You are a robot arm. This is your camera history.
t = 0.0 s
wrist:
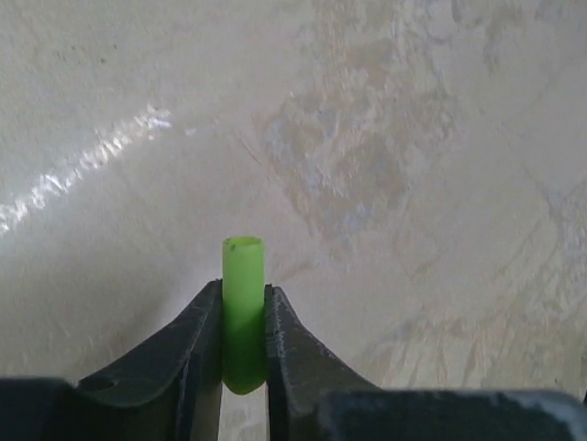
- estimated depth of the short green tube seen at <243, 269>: 11.9cm
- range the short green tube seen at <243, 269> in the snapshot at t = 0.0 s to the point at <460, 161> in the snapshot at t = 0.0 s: 21.9cm
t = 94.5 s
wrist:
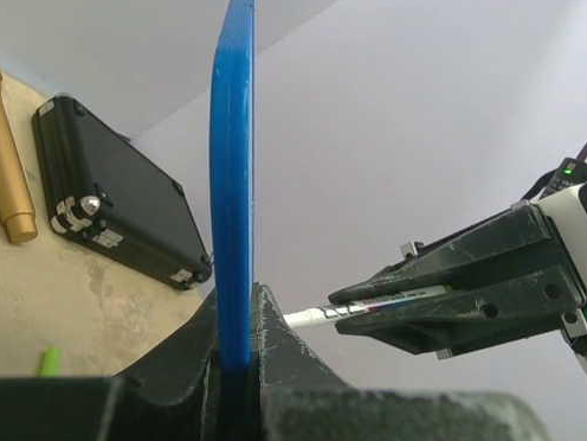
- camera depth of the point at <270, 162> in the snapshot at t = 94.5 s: 88.5cm
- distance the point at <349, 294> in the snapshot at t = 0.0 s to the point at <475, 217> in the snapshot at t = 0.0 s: 11.2cm
